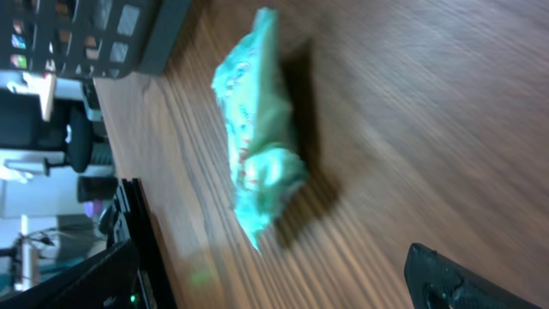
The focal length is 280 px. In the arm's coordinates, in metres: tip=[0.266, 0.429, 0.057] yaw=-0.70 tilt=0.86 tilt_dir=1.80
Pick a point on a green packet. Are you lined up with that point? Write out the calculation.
Green packet: at (268, 166)
Spot straight below the gripper: (361, 225)
Gap right in the image ≈ -0.031 m
Gap up in the image ≈ 0.030 m
Image right, in the arm's axes = (cos(yaw), sin(yaw)) = (cos(-0.70), sin(-0.70)) = (0.765, -0.644)
Image up, in the arm's axes = (-sin(yaw), cos(yaw)) = (0.644, 0.765)
Move = gap right × image right + gap up × image up = -0.031 × (0.765, -0.644) + 0.030 × (0.644, 0.765) = (-0.004, 0.043) m
Target = tip + move = (0.266, 0.429) + (-0.004, 0.043) = (0.262, 0.472) m
Distance to move = √((-0.004)² + 0.043²) = 0.043 m
Lined up (within 0.02 m)? 0.043 ≥ 0.02, so no
